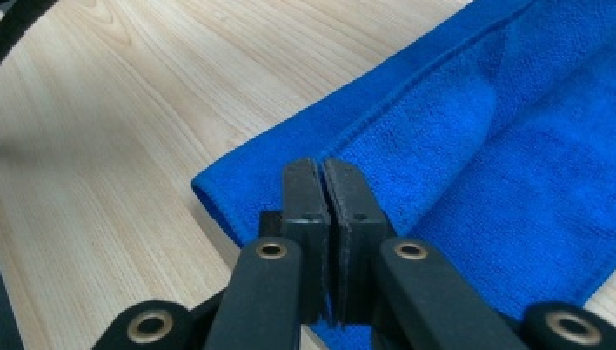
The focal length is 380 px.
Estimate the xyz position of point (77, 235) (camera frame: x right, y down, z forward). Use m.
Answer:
(-0.118, 0.031, 0.186)

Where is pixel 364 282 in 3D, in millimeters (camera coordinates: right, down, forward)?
(11, 22, 79)

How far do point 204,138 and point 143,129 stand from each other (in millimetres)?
41

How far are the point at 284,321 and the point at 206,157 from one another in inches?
6.72

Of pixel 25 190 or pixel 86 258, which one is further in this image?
pixel 25 190

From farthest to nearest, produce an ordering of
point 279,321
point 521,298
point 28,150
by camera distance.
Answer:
1. point 28,150
2. point 521,298
3. point 279,321

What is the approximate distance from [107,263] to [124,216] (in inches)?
1.01

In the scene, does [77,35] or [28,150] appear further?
[77,35]

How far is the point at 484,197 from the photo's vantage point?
7.43 inches

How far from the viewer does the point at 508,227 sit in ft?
0.587

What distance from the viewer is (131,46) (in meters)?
0.281

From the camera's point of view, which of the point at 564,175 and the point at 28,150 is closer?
the point at 564,175

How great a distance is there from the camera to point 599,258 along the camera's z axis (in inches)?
6.57

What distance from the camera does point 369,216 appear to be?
7.9 cm

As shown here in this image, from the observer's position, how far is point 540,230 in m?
0.177

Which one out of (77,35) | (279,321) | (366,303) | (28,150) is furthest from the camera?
(77,35)

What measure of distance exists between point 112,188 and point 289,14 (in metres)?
0.187

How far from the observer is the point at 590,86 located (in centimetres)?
22.3

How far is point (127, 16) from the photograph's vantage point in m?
0.306

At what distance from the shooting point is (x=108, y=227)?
188 mm

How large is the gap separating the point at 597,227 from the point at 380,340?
155 millimetres

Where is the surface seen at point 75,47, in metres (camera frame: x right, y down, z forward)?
(-0.184, -0.100, 0.283)

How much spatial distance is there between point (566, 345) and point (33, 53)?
0.361 metres
